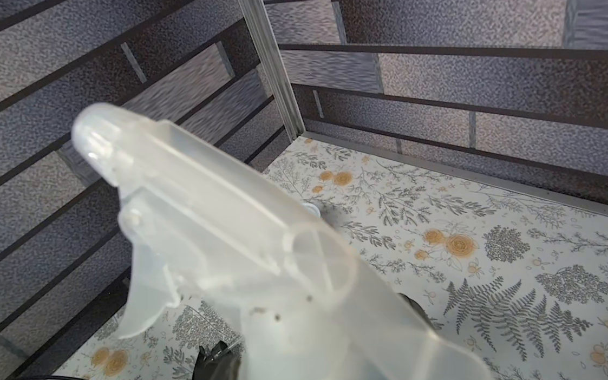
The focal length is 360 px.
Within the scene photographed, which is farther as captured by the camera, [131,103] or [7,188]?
[131,103]

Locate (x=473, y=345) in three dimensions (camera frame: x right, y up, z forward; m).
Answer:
(0.205, -0.173, 0.455)

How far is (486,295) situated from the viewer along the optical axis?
492 mm

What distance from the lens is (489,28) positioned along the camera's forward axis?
1.668 feet

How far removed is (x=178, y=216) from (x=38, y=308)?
71.9cm

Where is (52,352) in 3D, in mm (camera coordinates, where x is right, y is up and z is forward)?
(-452, -270, 658)

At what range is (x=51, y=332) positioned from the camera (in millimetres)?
649

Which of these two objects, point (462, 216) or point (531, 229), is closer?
point (531, 229)

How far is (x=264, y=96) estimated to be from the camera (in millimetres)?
867

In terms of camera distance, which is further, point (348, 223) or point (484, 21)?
point (348, 223)

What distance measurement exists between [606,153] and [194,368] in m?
0.645

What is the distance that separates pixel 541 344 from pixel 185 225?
0.493 meters

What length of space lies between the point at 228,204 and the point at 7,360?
767 mm

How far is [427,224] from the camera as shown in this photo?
598 millimetres

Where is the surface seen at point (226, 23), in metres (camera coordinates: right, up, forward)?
(-0.163, 0.327, 0.739)

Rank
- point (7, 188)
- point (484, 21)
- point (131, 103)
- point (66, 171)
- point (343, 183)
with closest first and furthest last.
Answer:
point (484, 21)
point (7, 188)
point (66, 171)
point (131, 103)
point (343, 183)

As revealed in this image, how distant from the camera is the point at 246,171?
76 mm

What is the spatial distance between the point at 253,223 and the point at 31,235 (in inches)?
26.55

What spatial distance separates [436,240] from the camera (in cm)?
57.4

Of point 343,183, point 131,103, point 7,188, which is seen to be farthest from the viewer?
point 343,183

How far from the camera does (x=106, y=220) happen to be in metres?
0.665

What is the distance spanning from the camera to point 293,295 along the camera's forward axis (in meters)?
0.065

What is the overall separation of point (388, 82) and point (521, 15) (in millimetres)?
242
